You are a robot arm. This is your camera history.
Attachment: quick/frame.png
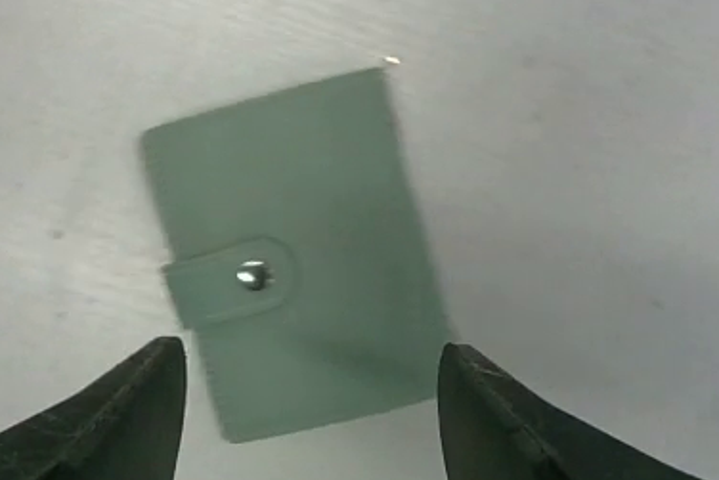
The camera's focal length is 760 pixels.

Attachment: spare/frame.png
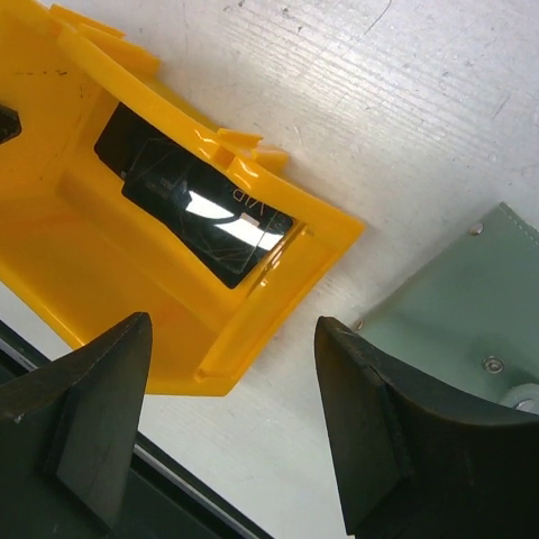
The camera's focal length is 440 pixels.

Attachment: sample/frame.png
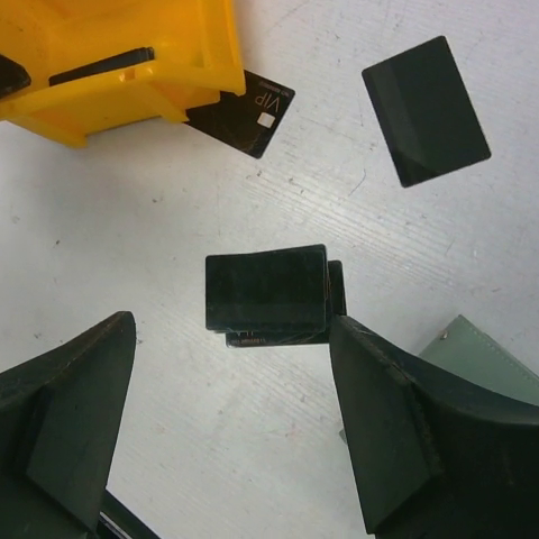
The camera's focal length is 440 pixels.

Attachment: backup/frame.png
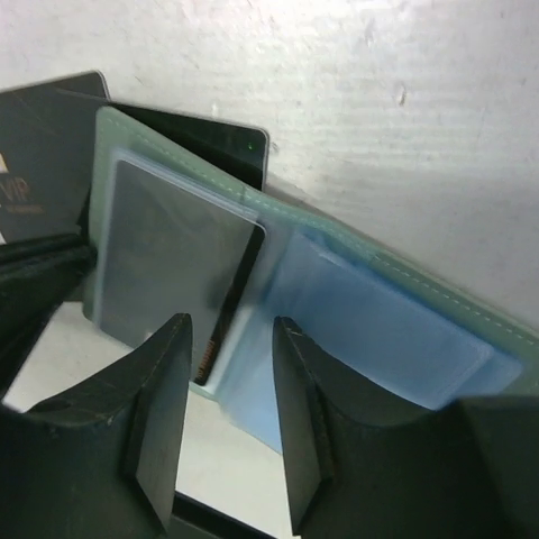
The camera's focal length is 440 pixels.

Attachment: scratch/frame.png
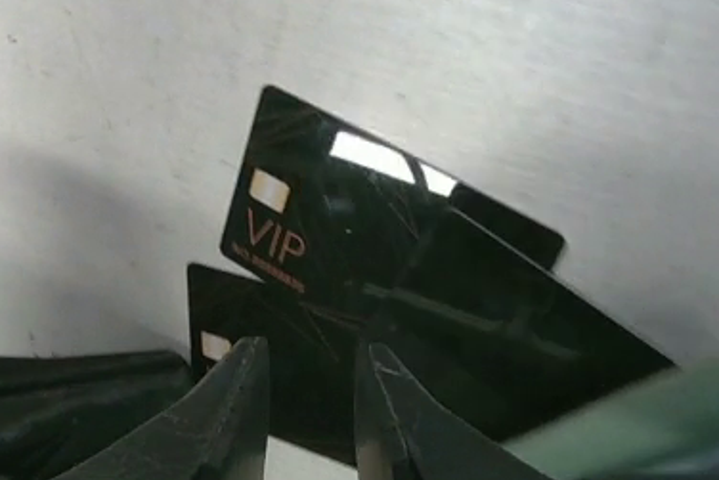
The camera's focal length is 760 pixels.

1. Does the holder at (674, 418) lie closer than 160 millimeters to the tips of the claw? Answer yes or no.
Yes.
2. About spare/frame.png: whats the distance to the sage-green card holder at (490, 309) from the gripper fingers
roughly 126 millimeters
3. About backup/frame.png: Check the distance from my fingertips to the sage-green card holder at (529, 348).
My estimate: 87 millimeters.
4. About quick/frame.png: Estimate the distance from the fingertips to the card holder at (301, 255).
Around 100 millimeters, I'd say.
